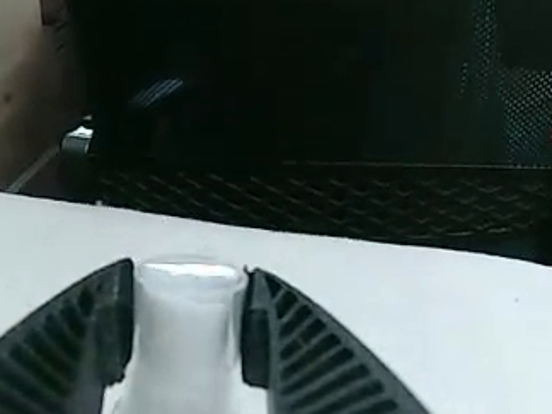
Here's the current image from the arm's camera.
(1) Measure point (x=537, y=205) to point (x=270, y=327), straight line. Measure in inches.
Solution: 22.3 inches
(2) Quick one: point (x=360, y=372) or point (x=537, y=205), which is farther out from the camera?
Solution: point (x=537, y=205)
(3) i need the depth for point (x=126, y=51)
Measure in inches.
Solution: 23.9 inches
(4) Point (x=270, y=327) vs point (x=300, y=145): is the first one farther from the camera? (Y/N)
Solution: N
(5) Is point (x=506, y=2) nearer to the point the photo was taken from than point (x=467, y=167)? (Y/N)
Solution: Y
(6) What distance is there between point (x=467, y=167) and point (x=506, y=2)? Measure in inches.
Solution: 5.5 inches
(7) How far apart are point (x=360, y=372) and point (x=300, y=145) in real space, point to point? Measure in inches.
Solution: 21.0 inches
